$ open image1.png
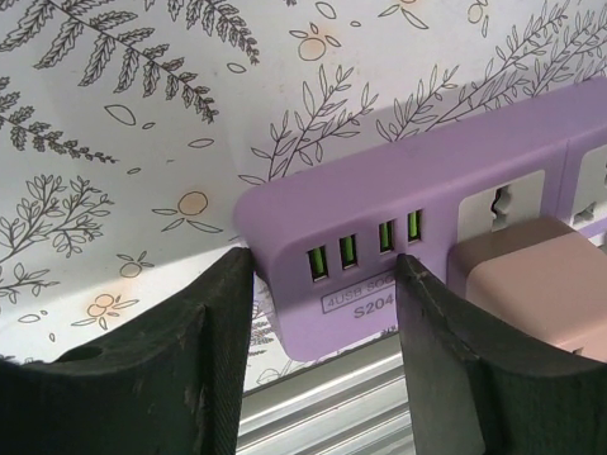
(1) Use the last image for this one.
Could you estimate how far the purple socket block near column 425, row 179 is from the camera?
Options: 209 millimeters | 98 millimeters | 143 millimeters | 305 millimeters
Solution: 143 millimeters
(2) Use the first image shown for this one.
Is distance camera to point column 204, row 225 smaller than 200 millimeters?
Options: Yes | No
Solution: Yes
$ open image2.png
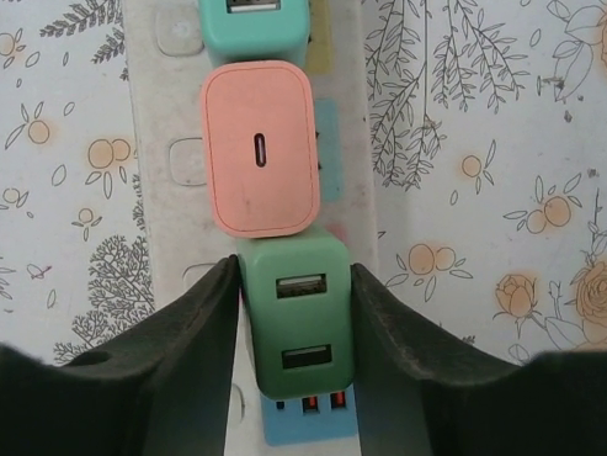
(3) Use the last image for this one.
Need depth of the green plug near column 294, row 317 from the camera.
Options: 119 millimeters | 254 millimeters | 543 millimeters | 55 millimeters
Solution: 119 millimeters
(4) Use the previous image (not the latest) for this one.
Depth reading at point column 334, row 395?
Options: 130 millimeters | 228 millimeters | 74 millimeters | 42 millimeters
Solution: 228 millimeters
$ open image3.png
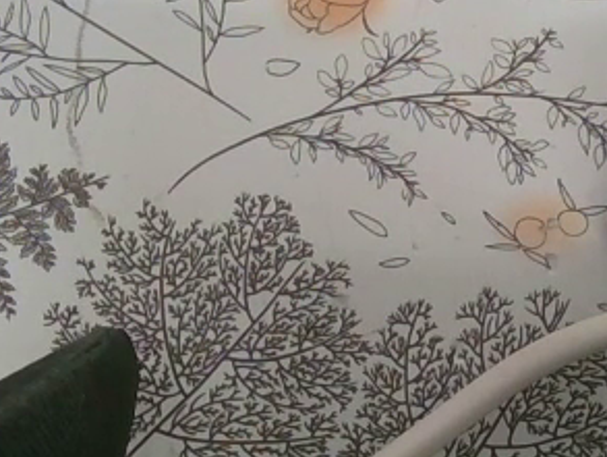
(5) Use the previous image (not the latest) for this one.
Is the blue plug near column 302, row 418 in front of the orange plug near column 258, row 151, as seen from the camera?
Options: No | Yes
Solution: No
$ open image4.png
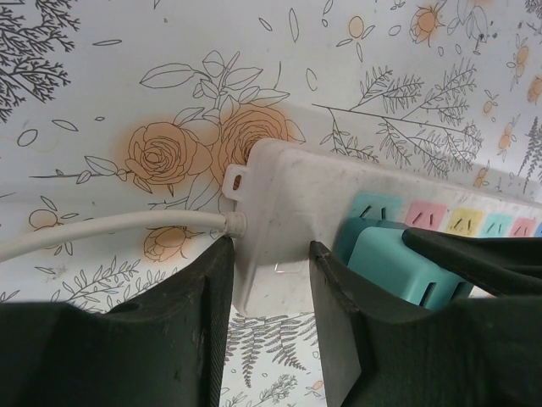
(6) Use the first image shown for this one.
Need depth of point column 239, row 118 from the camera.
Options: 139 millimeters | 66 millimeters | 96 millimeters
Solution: 139 millimeters
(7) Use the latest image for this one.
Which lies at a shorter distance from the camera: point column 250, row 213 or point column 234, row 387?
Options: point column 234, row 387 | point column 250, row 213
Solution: point column 250, row 213
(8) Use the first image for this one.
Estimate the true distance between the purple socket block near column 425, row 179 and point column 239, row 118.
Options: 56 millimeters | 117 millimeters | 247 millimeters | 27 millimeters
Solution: 56 millimeters
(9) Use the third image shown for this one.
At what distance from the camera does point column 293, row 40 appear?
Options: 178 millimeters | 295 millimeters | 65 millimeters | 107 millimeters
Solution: 178 millimeters
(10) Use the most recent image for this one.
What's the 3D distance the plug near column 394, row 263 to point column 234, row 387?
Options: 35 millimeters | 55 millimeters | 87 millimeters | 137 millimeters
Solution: 137 millimeters
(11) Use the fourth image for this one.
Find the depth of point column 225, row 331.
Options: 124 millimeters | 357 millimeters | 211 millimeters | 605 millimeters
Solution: 124 millimeters
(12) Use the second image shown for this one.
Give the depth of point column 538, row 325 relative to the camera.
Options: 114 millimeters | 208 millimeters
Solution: 208 millimeters
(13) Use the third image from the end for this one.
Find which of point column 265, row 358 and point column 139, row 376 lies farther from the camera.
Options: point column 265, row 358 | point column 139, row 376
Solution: point column 265, row 358
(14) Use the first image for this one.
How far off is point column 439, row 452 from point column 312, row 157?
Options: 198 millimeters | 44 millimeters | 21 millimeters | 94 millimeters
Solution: 94 millimeters
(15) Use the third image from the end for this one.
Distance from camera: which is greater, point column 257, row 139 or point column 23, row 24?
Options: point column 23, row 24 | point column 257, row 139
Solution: point column 23, row 24
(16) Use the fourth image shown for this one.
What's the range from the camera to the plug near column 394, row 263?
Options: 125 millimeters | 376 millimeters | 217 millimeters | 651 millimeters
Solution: 125 millimeters
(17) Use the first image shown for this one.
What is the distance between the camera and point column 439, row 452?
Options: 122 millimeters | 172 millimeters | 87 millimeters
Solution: 87 millimeters
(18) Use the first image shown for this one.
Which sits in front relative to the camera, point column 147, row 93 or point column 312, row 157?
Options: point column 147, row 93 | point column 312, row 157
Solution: point column 147, row 93
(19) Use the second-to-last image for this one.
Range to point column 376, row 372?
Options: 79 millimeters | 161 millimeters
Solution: 161 millimeters
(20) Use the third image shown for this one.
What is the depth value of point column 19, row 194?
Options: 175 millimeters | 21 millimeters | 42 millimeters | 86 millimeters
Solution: 175 millimeters
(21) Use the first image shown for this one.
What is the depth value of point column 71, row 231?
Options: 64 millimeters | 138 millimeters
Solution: 138 millimeters
